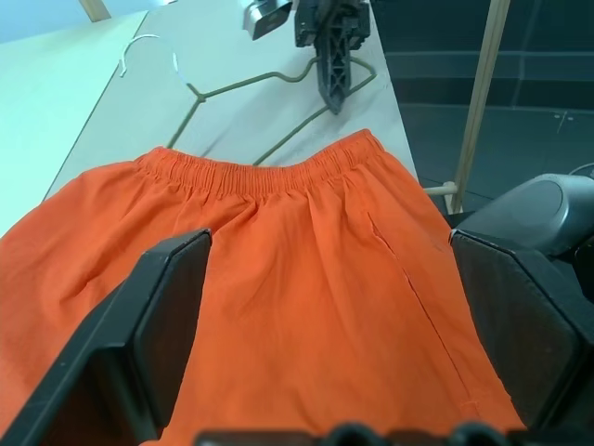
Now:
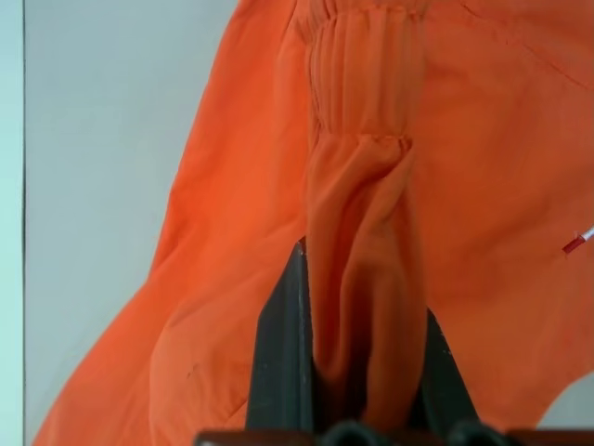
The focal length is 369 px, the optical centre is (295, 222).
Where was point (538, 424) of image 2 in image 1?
out of view
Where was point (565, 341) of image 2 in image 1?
out of view
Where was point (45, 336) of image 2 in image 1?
out of view
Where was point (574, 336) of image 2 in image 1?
out of view
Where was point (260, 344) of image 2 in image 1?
on the gripper
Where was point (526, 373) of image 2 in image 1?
out of view
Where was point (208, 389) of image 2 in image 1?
out of view
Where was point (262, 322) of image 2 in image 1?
on the gripper
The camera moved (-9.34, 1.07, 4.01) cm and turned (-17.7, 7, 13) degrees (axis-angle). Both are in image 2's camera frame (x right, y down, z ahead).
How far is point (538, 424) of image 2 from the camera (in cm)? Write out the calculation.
Match in image 1: out of view, so can't triangulate
Depth by eye ~ 16.2 cm
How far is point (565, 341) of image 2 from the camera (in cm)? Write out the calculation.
Match in image 1: out of view, so can't triangulate
Depth by eye ~ 16.5 cm
